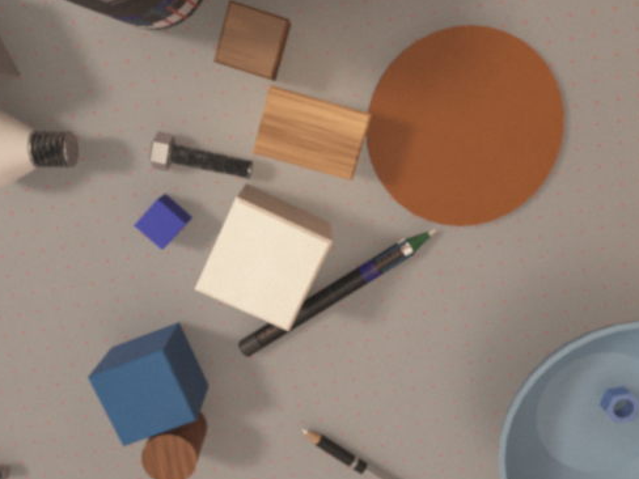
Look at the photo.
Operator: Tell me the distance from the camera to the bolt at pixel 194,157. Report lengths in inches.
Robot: ~12.2 in
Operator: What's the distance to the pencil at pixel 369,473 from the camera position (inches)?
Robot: ~13.8 in
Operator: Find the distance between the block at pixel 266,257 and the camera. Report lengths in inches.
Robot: ~11.2 in
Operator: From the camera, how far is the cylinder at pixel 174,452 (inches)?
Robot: ~12.5 in
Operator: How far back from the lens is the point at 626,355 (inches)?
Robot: ~13.4 in
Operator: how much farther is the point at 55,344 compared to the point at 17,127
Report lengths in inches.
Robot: ~1.9 in
